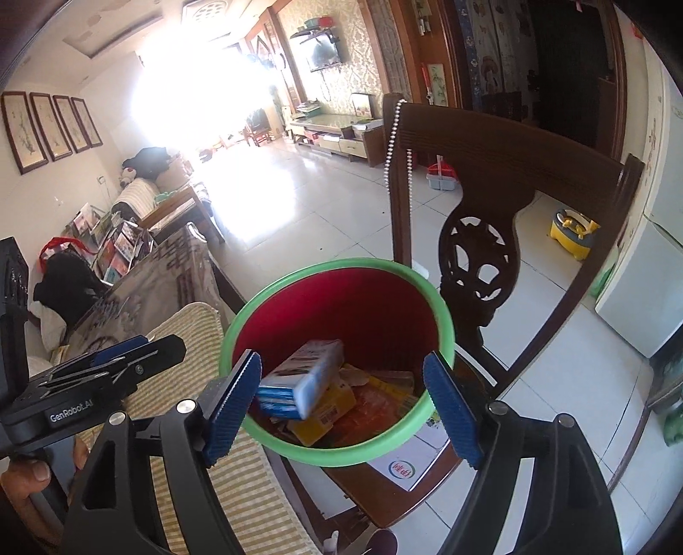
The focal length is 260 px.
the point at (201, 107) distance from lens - 3341 mm.
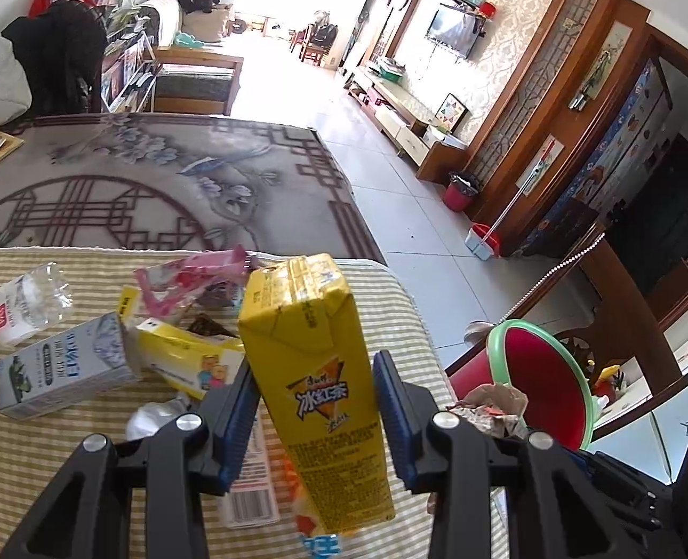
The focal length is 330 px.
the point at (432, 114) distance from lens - 2778 mm.
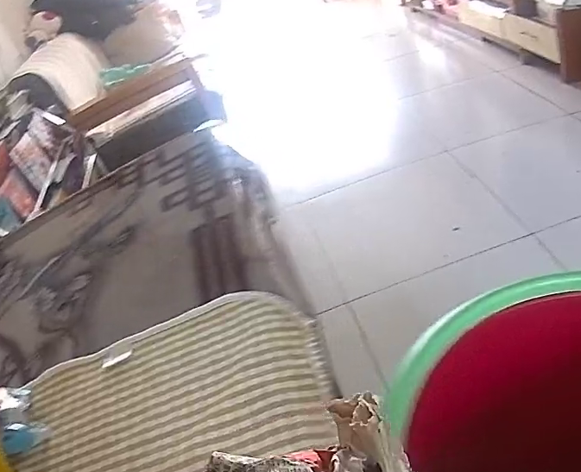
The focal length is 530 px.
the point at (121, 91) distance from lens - 2070 mm.
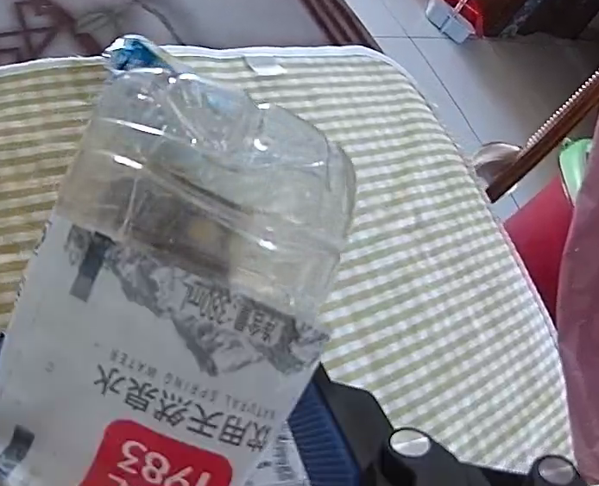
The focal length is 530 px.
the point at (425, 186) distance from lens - 374 mm.
